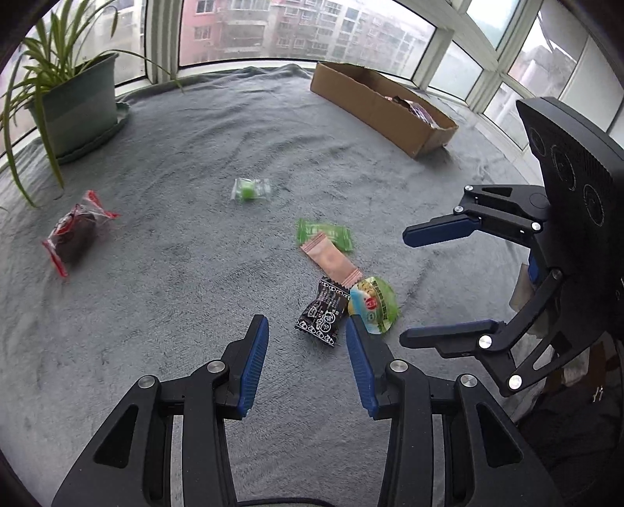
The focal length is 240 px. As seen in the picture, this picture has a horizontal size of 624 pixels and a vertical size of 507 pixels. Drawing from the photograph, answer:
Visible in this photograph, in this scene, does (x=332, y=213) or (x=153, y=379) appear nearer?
(x=153, y=379)

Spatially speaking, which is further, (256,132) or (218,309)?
(256,132)

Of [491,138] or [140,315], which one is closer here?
[140,315]

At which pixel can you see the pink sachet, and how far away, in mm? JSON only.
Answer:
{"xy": [332, 259], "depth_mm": 181}

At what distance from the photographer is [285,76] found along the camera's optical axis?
1.319 ft

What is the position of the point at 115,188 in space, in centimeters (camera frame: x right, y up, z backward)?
(-18.8, 7.0, -17.2)

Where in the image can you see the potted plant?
[74,101]

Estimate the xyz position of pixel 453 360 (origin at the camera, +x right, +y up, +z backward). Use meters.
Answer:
(0.123, -0.084, -0.162)

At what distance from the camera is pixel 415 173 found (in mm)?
292

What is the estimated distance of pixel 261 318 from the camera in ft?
0.375

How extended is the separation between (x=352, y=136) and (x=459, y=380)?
32.4 cm

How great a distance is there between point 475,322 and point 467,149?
1.801 ft

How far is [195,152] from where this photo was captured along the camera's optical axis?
0.718 feet

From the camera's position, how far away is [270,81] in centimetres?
37.4

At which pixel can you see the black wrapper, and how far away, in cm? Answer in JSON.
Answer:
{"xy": [321, 309], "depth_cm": 15.5}

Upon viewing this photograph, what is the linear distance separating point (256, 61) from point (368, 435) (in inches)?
25.21

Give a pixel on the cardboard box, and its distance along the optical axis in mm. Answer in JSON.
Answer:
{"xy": [384, 107], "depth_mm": 294}

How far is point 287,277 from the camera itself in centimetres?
17.0

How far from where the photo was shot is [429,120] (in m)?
0.329

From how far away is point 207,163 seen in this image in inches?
8.29

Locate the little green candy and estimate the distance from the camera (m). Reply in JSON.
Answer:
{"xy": [249, 190], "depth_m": 0.192}

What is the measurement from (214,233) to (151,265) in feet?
0.179
